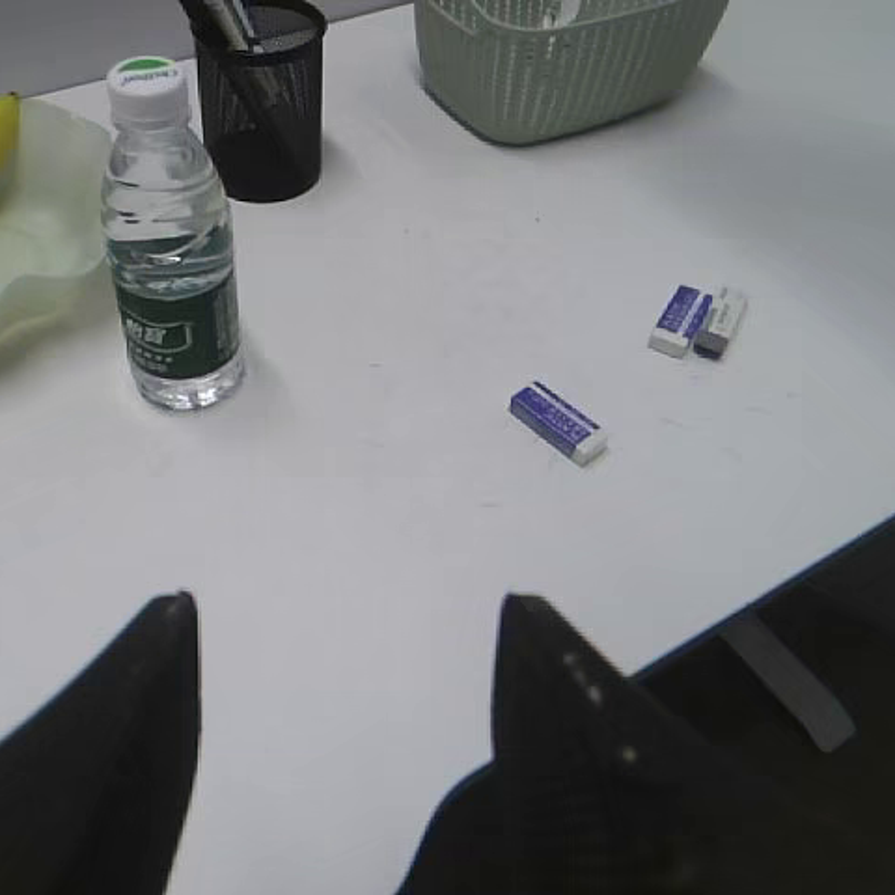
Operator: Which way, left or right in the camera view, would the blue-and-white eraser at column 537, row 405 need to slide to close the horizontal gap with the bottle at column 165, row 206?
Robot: left
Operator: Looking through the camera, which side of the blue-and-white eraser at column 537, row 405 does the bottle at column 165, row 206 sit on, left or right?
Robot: left
